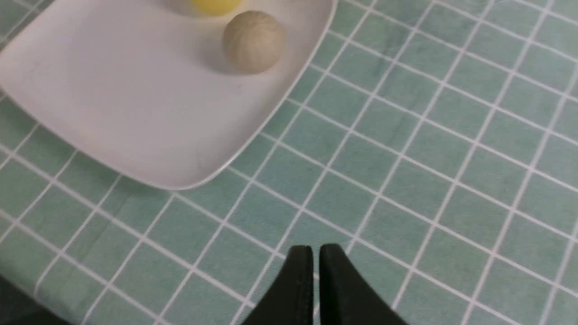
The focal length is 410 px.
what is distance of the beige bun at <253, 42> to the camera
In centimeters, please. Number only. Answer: 33.8
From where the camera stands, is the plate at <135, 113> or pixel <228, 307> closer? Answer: pixel <228, 307>
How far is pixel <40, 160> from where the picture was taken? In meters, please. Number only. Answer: 0.353
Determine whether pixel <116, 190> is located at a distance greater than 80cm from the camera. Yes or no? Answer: No
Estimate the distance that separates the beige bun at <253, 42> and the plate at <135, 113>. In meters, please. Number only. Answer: 0.120
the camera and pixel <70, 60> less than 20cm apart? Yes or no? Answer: No
